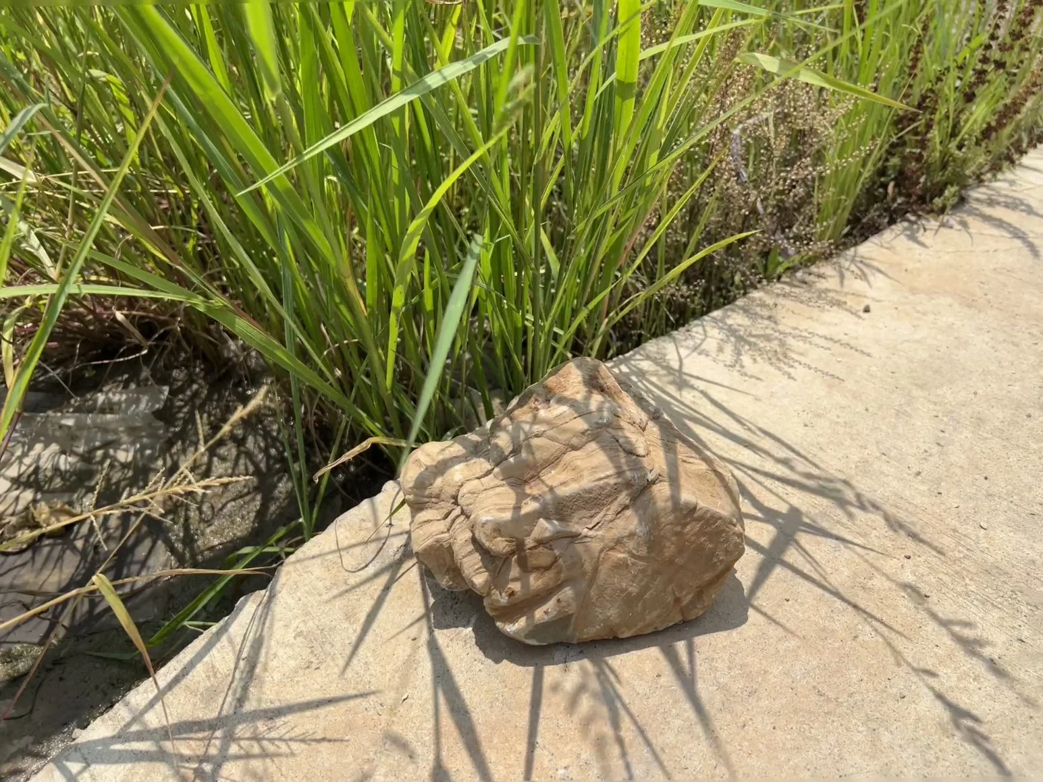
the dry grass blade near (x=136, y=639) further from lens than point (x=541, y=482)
no

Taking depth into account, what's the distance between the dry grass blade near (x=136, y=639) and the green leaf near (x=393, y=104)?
About 32.9 centimetres.

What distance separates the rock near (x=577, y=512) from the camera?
About 61.8 centimetres.

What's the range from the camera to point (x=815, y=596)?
67.7 centimetres.

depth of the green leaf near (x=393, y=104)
53.3 centimetres or so.

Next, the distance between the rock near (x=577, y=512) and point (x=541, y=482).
I get 3.2 centimetres.

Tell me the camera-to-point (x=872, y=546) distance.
I'd say 71.3 centimetres.

